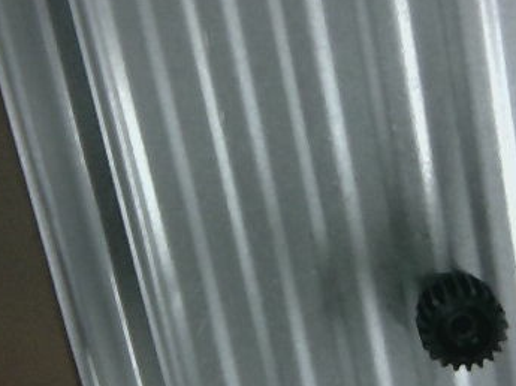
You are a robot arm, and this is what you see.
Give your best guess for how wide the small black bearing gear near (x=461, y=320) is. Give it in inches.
0.8 in
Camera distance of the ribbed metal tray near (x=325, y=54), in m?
0.167 m
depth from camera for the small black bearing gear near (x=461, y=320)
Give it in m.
0.170 m
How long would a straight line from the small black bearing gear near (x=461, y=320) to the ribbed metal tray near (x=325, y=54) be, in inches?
2.9 in
